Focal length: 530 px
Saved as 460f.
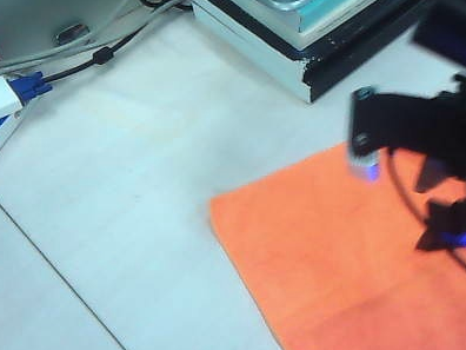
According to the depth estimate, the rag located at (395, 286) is 49.6 centimeters from the camera.
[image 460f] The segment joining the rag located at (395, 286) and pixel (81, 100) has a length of 40.5 centimeters.
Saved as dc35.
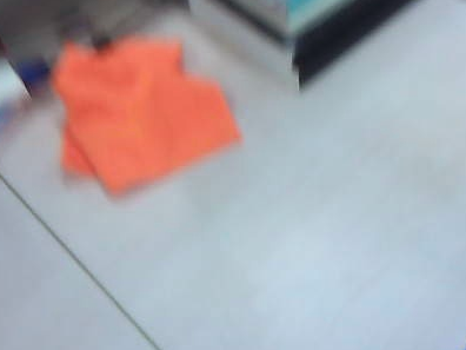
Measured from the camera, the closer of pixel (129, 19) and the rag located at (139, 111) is the rag located at (139, 111).
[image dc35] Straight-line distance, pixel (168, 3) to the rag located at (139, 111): 22.8 centimeters.
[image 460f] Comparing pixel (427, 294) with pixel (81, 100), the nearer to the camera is pixel (427, 294).
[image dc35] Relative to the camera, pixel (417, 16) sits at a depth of 73.3 centimeters.
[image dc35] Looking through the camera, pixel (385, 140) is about 61.6 centimeters away.
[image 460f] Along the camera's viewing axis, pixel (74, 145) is 60.1 centimeters out.
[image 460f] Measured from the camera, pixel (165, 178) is 57.3 centimeters away.
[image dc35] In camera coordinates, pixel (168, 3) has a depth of 76.0 centimeters.
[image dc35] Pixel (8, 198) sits 59.4 centimeters from the camera.
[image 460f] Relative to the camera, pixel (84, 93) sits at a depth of 64.2 centimeters.
